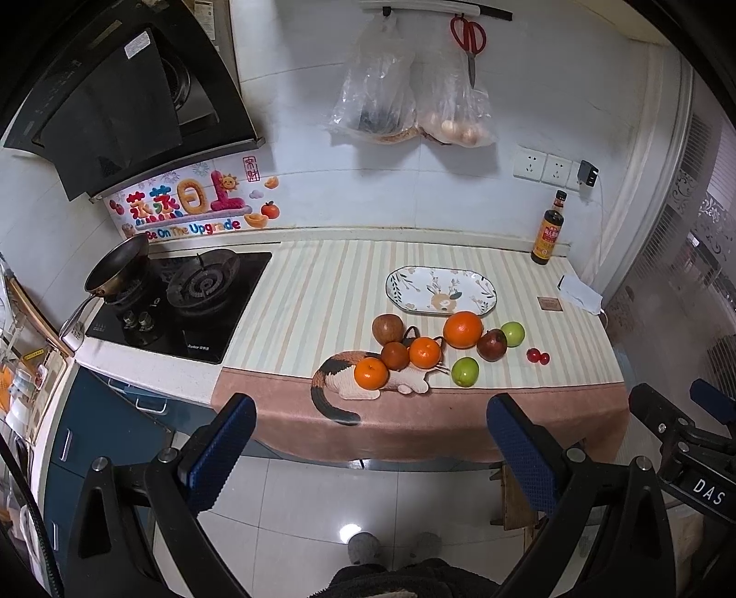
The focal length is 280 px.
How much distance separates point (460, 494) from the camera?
984 mm

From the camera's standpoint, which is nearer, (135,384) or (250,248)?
(135,384)

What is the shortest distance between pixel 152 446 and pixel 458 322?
4.595 feet

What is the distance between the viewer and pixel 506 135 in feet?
1.80

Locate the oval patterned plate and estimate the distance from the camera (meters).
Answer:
(440,290), 0.688 meters

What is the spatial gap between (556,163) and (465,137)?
1.036ft

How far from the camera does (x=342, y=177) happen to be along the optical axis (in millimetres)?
700

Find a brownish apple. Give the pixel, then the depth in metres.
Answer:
(387, 328), 0.564 metres

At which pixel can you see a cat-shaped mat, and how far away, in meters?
[340,373], 0.555 meters

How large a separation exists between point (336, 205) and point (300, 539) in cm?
127.3

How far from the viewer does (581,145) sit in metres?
0.51

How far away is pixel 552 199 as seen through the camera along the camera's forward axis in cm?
65.7

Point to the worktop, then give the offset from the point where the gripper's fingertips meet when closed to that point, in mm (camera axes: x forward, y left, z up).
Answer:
(321, 284), offset (594, 125, 106)

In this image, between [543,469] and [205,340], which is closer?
[543,469]

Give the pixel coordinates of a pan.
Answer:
(117, 272)

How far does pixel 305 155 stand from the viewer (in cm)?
65.0

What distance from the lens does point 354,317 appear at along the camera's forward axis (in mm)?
649

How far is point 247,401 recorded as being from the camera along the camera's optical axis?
0.341 feet

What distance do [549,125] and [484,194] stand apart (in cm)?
28.6

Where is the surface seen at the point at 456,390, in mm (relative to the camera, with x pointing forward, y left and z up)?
(518, -168, -153)

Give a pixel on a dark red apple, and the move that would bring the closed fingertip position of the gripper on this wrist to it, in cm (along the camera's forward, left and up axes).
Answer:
(491, 345), offset (39.3, -24.4, -3.2)

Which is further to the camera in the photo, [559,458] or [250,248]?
[250,248]

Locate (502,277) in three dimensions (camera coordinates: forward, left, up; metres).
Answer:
(0.724, -0.371, 0.097)
